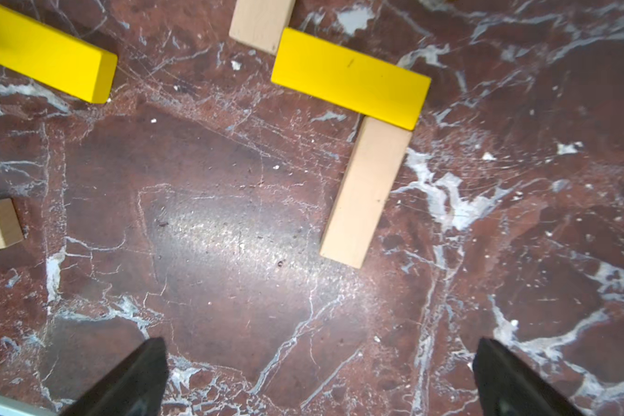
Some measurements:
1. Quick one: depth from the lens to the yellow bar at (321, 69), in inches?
~7 inches
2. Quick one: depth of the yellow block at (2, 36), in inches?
~7 inches
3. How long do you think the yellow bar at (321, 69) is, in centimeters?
~9 centimeters
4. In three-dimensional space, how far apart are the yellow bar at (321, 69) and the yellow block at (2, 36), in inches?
~7 inches
